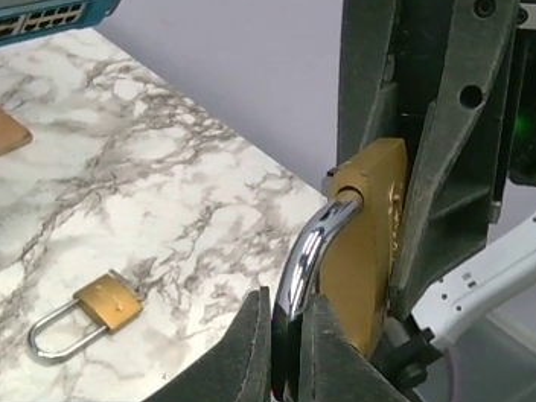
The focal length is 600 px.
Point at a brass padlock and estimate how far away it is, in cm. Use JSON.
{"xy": [107, 300], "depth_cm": 61.8}
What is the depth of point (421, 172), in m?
0.200
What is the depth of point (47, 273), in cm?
62.5
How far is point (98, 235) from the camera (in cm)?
68.8
